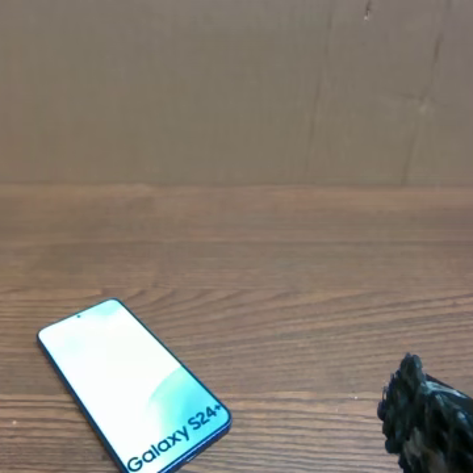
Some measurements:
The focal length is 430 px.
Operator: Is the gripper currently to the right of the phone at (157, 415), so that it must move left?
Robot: Yes.
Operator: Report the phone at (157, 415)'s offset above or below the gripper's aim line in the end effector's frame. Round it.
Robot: Offset is 0.15 metres down.
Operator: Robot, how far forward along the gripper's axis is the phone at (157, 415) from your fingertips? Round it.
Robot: 0.12 metres more.
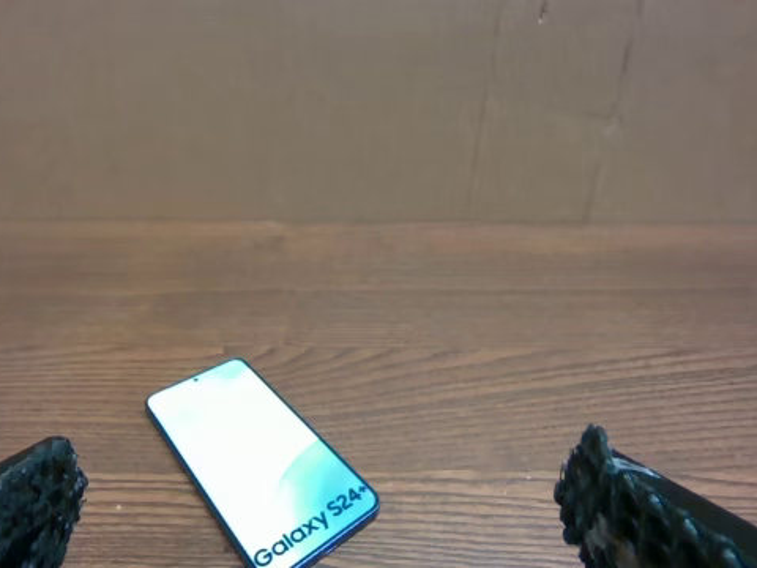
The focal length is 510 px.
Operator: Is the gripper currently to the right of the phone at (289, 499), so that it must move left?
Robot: Yes.
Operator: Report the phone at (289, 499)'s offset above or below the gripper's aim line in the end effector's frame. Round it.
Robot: Offset is 0.15 metres down.
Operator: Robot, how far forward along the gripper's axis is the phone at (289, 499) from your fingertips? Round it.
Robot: 0.12 metres more.
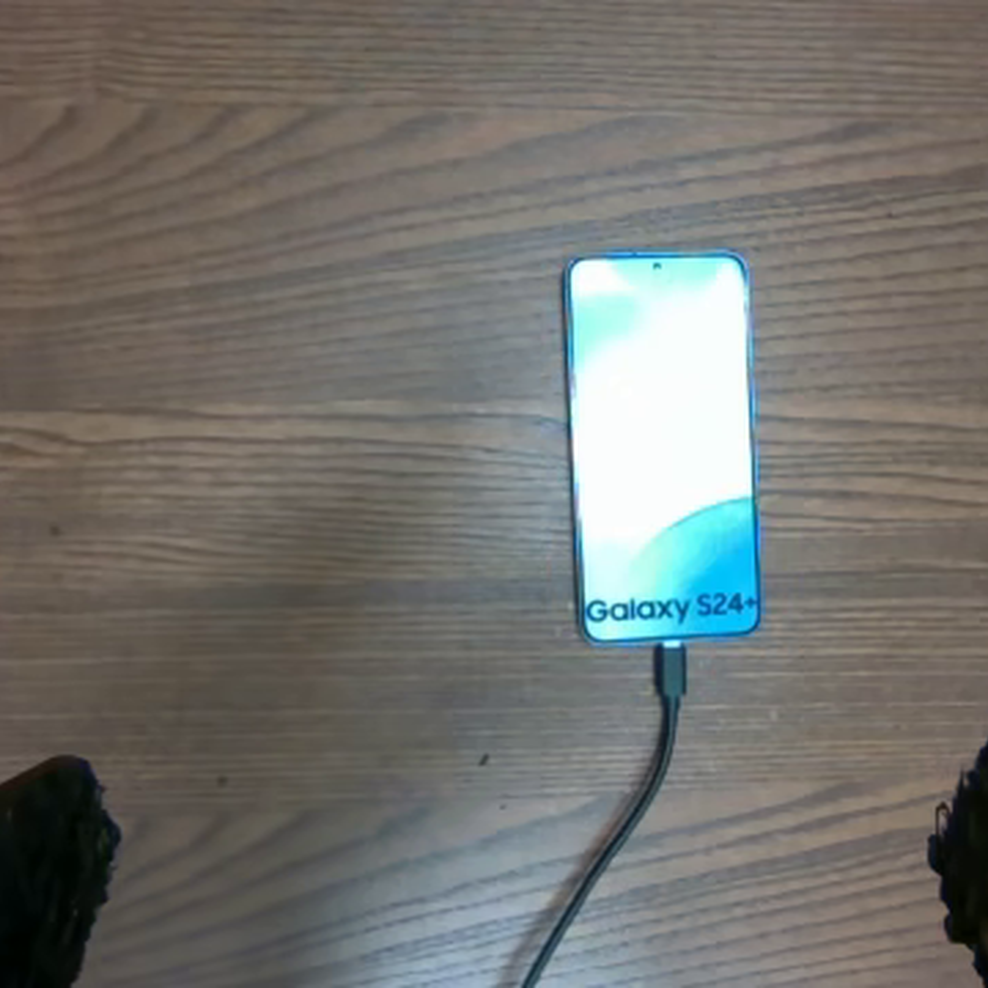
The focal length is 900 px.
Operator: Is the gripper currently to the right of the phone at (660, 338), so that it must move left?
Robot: No.
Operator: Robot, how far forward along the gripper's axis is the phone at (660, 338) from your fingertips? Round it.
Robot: 0.28 metres more.
